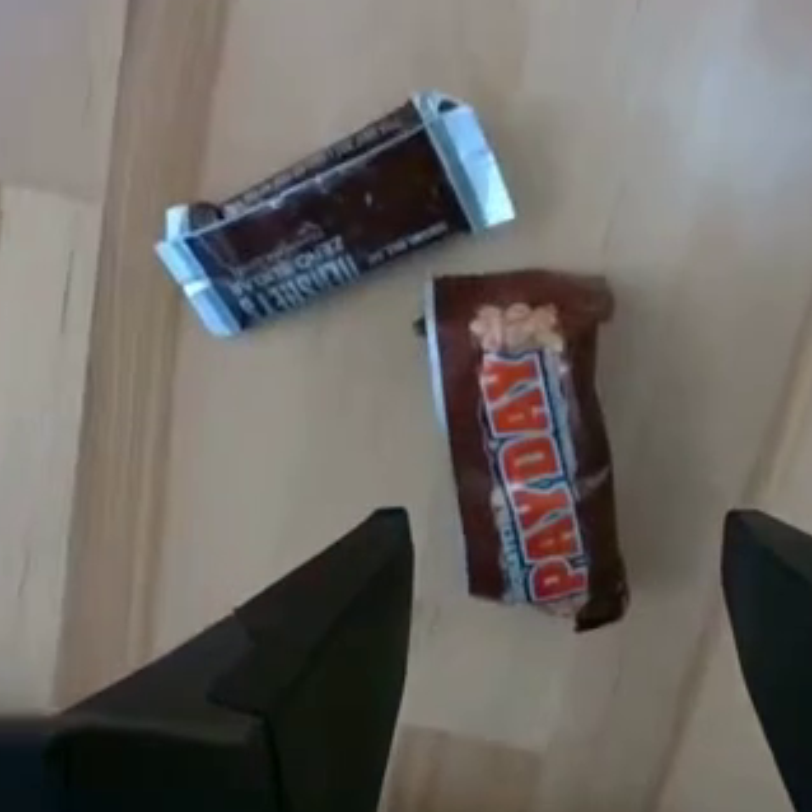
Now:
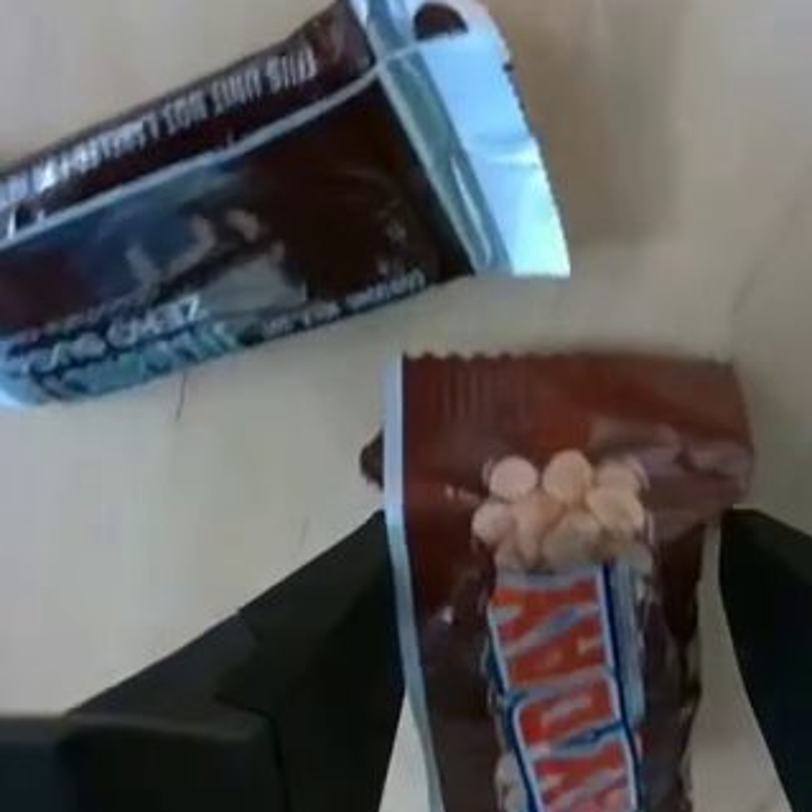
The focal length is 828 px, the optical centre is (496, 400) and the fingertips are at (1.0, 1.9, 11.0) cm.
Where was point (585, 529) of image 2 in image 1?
[527, 329]
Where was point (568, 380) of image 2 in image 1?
[518, 275]
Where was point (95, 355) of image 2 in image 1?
[287, 275]
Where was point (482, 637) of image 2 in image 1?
[478, 398]
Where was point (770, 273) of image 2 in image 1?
[618, 225]
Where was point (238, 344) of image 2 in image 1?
[357, 270]
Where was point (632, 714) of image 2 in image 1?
[569, 468]
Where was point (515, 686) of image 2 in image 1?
[498, 432]
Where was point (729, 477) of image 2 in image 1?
[602, 310]
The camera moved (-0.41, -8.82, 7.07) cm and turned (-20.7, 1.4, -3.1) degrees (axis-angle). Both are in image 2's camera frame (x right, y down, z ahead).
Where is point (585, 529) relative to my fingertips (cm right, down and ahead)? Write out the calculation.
In image 1: (527, 329)
Lens distortion: small
With the camera's turn undone = (527, 329) rotated by (20.7, -1.4, 3.1) degrees = (522, 5)
Disparity in y = 5 − 529 = -524 px
Pixels from centre = 5 − 400 = -395 px
Depth = (focal length × move down − pixels from centre × move ahead) ÷ disparity = (828 × (-8.82) − (-395) × 7.07) ÷ (-524) = (-7302.96 − (-2792.65)) ÷ (-524) = -4510.31 ÷ (-524) = 8.6 cm
Right of the camera = (x − centre x) × depth ÷ focal length = (585 − 496) × 8.6 ÷ 828 = 0.9 cm
Down from the camera = (y − centre y) × depth ÷ focal length = (529 − 400) × 8.6 ÷ 828 = 1.3 cm
Offset = (right, down, depth) − fingertips = (0.9, 1.3, 8.6) − (1.0, 1.9, 11.0) = (-0.1, -0.6, -2.4) cm
Would closing now pinch that exact spot? maybe
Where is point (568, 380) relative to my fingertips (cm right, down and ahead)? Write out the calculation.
In image 1: (518, 275)
Lens distortion: small
With the camera's turn undone = (518, 275) rotated by (20.7, -1.4, 3.1) degrees = (516, -63)
Disparity in y = -63 − 380 = -443 px
Pixels from centre = -63 − 400 = -463 px
Depth = (focal length × move down − pixels from centre × move ahead) ÷ disparity = (828 × (-8.82) − (-463) × 7.07) ÷ (-443) = (-7302.96 − (-3273.41)) ÷ (-443) = -4029.55 ÷ (-443) = 9.1 cm
Right of the camera = (x − centre x) × depth ÷ focal length = (568 − 496) × 9.1 ÷ 828 = 0.8 cm
Down from the camera = (y − centre y) × depth ÷ focal length = (380 − 400) × 9.1 ÷ 828 = -0.2 cm
Offset = (right, down, depth) − fingertips = (0.8, -0.2, 9.1) − (1.0, 1.9, 11.0) = (-0.2, -2.1, -1.9) cm
Would closing now pinch that exact spot? no
